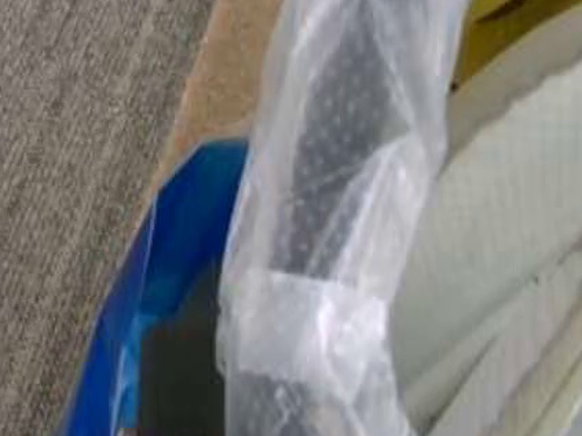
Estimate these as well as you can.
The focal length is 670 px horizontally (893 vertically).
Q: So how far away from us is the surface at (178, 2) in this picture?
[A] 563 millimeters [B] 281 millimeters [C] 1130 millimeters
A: [A]
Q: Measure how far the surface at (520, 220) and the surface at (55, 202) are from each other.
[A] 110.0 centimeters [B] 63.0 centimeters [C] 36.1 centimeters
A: [C]
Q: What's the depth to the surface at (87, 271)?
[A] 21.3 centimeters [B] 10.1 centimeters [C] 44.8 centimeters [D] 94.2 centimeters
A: [C]
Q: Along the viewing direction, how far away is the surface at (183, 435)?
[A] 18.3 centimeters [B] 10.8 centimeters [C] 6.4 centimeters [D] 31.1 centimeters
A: [B]
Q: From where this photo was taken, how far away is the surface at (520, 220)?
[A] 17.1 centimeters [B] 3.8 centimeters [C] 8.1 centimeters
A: [A]
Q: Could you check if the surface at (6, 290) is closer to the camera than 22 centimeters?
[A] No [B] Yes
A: [A]
